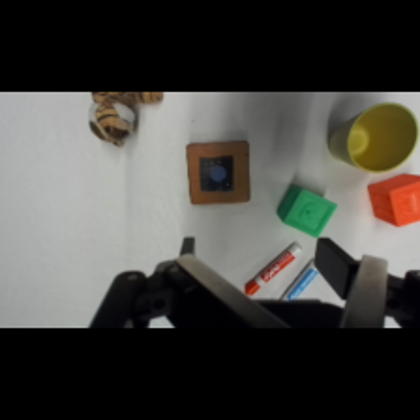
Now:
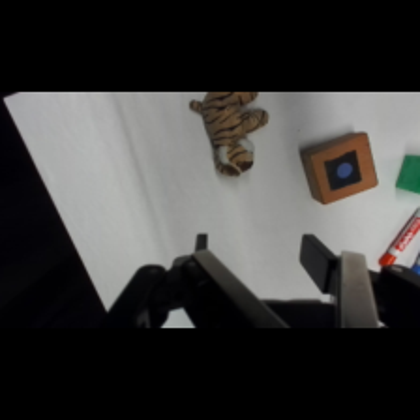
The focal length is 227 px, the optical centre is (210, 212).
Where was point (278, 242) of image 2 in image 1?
[148, 233]
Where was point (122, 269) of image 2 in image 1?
out of view
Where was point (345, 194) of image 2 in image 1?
[215, 199]
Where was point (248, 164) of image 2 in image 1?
[120, 132]
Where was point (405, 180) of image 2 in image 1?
[282, 208]
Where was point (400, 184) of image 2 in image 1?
[278, 211]
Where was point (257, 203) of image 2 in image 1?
[136, 183]
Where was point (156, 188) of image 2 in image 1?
[33, 131]
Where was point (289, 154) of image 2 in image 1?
[178, 143]
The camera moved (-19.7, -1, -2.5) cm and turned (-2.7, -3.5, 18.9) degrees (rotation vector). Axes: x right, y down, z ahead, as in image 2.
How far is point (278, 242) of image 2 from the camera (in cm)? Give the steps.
Same point in image 1: (148, 233)
Lens distortion: small
With the camera's turn undone = (148, 233) rotated by (2.7, 3.5, -18.9) degrees = (171, 239)
Shift in x = 171 - 278 = -107 px
Pixels from centre = 171 - 210 = -39 px
Depth = (focal length · move right - pixels from centre · move ahead) / shift = (227 · (-19.7) - (-39) · (-2.5)) / (-107) = (-4471.9 - 97.5) / (-107) = -4569.4 / (-107) = 42.7 cm
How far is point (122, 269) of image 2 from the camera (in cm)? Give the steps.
Same point in image 1: out of view, so can't triangulate
Estimated depth ≈ 45.4 cm
